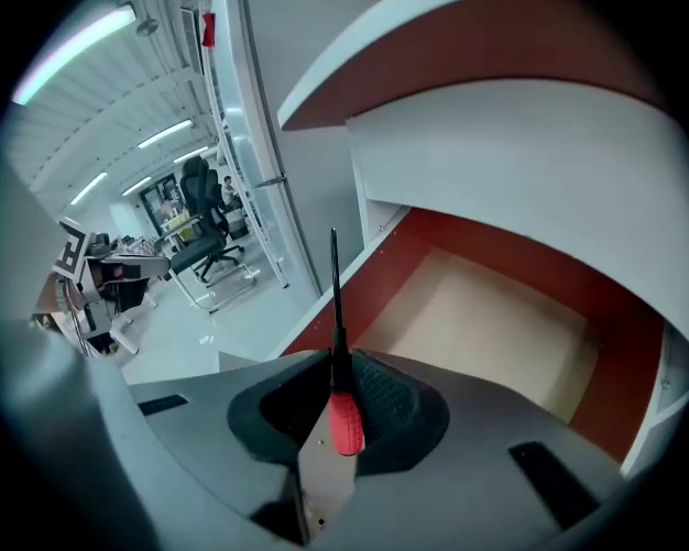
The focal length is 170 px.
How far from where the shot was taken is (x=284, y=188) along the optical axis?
37.8 cm

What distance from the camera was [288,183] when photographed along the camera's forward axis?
0.379 metres

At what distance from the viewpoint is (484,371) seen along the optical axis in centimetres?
12.6

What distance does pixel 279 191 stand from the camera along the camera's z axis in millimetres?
374

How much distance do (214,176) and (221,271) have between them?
95.9cm

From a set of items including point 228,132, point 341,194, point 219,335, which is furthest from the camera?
point 219,335

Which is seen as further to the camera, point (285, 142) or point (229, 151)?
point (229, 151)

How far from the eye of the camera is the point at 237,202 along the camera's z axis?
387.3cm

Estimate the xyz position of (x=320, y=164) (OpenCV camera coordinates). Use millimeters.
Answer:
(-65, -307, 404)

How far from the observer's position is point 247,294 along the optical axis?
1180 mm

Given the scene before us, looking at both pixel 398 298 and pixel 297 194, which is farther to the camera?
pixel 297 194

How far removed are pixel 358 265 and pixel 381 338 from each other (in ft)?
0.365

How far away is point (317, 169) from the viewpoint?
1.333 ft

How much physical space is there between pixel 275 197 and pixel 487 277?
0.454 meters

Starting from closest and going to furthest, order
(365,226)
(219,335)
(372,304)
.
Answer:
(365,226), (372,304), (219,335)

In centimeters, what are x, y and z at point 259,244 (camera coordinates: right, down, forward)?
(-107.6, -38.5, 194.1)

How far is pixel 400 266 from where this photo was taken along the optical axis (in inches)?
8.57

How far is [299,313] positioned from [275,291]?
0.315m

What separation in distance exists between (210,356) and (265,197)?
1.028 metres

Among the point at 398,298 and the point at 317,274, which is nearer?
the point at 398,298

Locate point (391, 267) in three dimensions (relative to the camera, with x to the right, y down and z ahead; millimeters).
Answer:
(60, -10, 208)

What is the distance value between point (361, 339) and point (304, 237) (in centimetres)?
34.6

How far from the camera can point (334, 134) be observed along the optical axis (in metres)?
0.383
